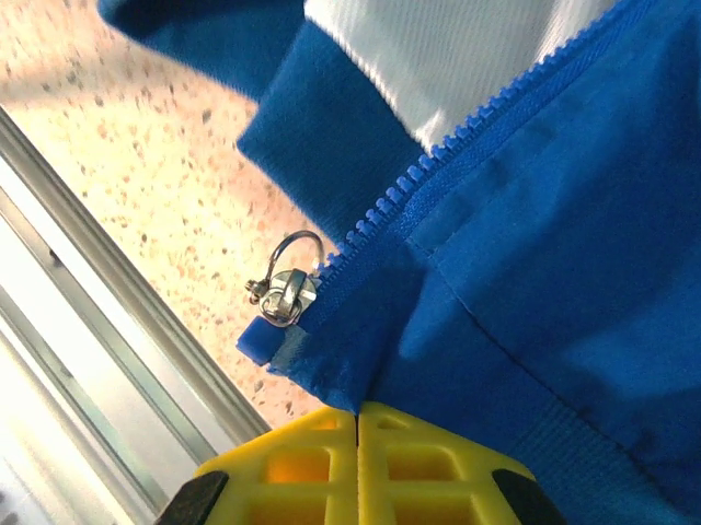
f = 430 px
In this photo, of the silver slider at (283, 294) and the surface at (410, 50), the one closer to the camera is the silver slider at (283, 294).
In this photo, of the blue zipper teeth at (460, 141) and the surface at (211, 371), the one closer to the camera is the blue zipper teeth at (460, 141).
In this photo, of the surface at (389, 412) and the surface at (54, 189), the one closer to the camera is the surface at (389, 412).
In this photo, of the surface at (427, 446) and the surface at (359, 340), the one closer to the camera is the surface at (427, 446).
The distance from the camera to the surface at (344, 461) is 2.6 in.
